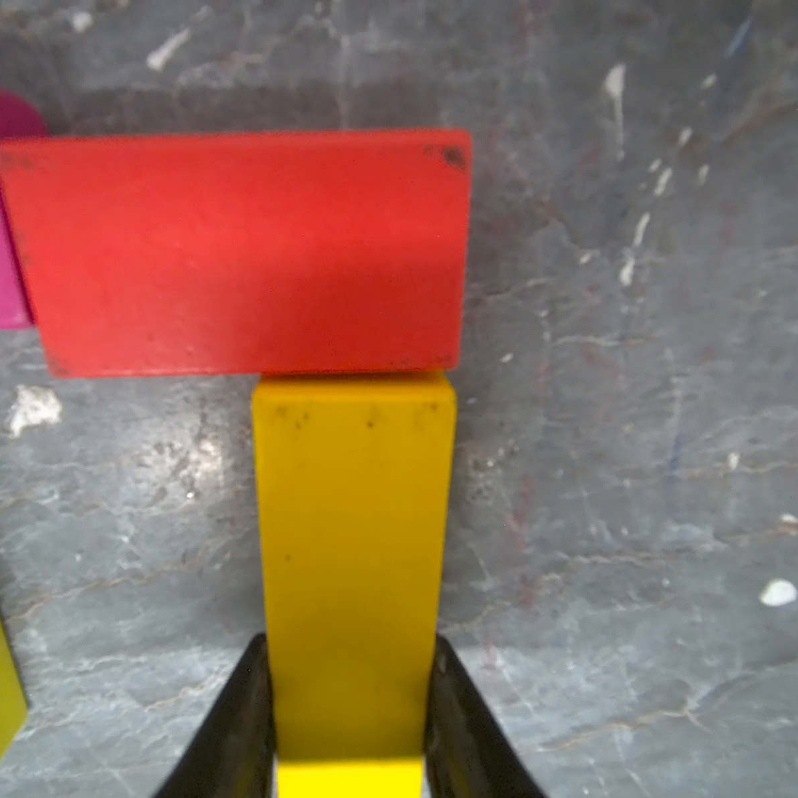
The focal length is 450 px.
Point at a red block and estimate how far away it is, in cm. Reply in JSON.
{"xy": [270, 253], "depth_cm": 5.9}
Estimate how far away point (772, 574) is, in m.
0.098
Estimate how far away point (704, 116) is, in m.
0.069
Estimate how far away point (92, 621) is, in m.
0.099
